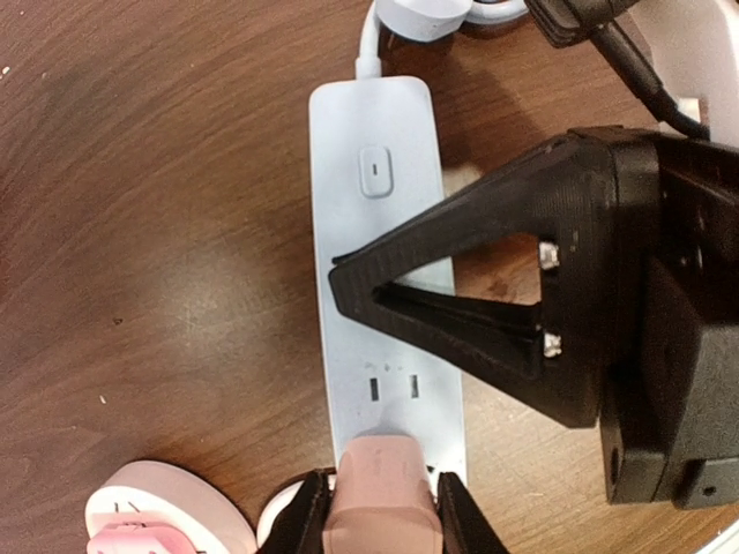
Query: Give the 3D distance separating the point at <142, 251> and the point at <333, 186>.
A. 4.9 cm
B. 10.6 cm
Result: B.
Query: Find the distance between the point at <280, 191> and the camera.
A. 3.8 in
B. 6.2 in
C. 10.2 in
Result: B.
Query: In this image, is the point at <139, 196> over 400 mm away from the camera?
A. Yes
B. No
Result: B.
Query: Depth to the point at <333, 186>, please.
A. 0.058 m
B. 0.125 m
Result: B.
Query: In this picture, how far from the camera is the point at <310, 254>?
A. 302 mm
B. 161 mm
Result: B.
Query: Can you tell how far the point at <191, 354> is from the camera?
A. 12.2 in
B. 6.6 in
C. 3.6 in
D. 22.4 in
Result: B.
